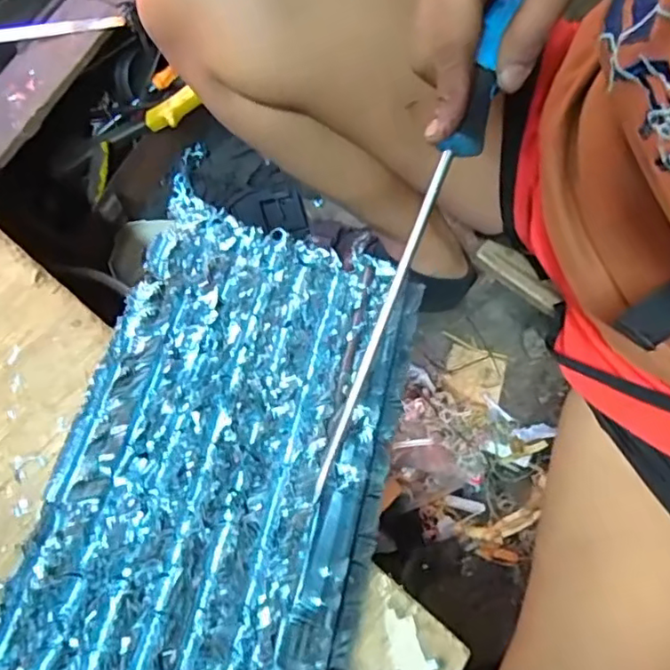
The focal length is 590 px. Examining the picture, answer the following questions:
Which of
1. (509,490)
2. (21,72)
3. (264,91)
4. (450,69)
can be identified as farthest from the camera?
(509,490)

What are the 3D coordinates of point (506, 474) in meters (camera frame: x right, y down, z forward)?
(0.185, 0.148, 0.681)

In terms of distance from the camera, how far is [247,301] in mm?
353

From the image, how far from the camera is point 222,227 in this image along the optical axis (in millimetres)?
367

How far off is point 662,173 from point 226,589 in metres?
0.28

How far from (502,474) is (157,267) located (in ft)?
1.56

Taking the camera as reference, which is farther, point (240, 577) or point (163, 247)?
point (163, 247)

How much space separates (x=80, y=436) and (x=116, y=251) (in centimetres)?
38.7

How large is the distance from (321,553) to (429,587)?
0.36m

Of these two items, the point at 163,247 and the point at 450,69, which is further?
the point at 163,247

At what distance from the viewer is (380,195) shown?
512mm

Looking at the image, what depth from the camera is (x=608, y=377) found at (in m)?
0.47

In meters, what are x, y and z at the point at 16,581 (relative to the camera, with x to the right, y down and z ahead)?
(-0.152, 0.116, 0.284)

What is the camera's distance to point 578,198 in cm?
37.3

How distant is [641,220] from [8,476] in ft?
1.26

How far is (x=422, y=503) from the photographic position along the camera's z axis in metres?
0.66

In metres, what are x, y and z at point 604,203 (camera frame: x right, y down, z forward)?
(0.157, -0.079, 0.357)

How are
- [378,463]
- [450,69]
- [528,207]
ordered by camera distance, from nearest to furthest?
[450,69] → [378,463] → [528,207]

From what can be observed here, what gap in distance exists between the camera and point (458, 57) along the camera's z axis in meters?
0.27

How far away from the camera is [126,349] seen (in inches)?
13.10

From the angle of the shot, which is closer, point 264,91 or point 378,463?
point 378,463

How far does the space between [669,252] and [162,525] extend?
30.7 cm

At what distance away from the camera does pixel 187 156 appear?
0.69 metres
